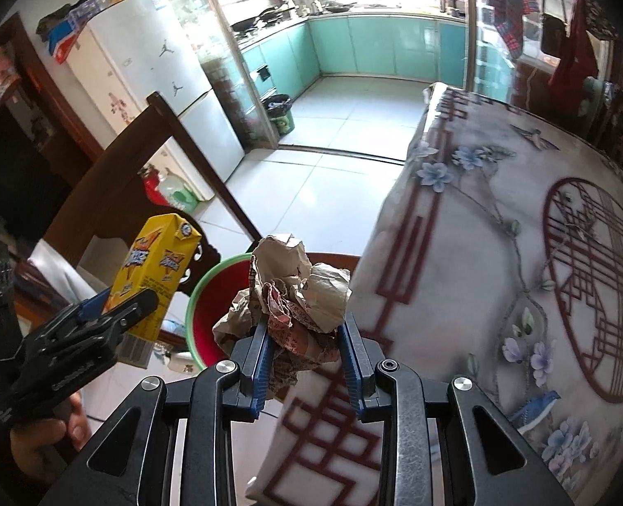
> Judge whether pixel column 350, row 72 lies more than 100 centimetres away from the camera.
Yep.
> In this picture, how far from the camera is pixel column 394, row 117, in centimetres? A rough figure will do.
165 centimetres.
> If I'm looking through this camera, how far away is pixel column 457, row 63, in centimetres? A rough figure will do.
149 centimetres.
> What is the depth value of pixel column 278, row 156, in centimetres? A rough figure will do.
168 centimetres.
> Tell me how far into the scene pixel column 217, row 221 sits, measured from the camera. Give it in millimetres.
1485 millimetres.
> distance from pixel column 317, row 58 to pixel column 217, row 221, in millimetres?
2122 millimetres.
